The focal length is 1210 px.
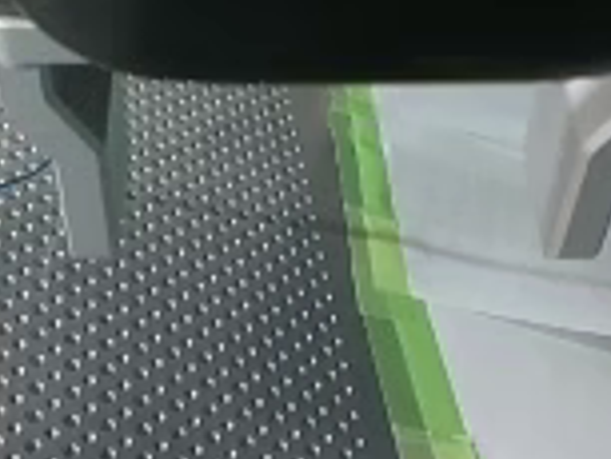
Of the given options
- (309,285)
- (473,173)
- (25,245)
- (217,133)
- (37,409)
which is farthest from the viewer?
(473,173)

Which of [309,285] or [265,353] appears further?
[309,285]

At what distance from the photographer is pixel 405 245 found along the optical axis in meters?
0.874

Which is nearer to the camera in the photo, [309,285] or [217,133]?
[309,285]

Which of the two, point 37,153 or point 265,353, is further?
point 37,153

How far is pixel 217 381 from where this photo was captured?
2.330 ft

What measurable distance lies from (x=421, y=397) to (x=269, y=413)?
108 mm

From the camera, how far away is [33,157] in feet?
2.641

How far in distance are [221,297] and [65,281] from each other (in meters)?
0.100

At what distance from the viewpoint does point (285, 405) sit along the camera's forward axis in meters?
0.714

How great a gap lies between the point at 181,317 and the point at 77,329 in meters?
0.068

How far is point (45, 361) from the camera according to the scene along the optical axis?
2.216 feet

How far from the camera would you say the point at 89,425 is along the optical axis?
65.4cm

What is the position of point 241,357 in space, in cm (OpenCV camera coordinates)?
(-3.9, 7.7, 73.2)

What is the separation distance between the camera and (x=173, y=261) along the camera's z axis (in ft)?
2.545

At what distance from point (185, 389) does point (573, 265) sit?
36.5 cm

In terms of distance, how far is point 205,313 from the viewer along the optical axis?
0.749m

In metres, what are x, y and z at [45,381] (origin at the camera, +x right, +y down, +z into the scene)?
(-0.143, 0.084, 0.666)

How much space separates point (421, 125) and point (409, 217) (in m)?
0.133

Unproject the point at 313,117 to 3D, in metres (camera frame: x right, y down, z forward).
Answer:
(0.006, -0.089, 0.959)

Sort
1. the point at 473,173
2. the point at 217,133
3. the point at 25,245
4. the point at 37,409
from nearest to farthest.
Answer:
1. the point at 37,409
2. the point at 25,245
3. the point at 217,133
4. the point at 473,173

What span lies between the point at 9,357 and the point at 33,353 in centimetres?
1.4

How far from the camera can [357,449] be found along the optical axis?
70.9 cm
